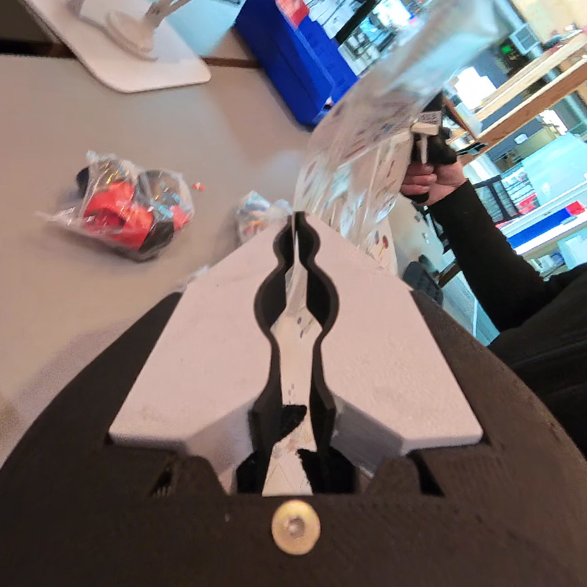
point column 211, row 300 camera depth:
93 mm.
distance from camera to point column 115, row 246:
332 mm.
point column 586, row 511 camera range:
57 mm.
nearer to lens (point column 157, row 498 / point column 144, row 186):
Point column 157, row 498.
depth to point column 353, row 174:
208 mm.
3D dist point column 353, row 174 to point column 144, row 186:
214 mm.
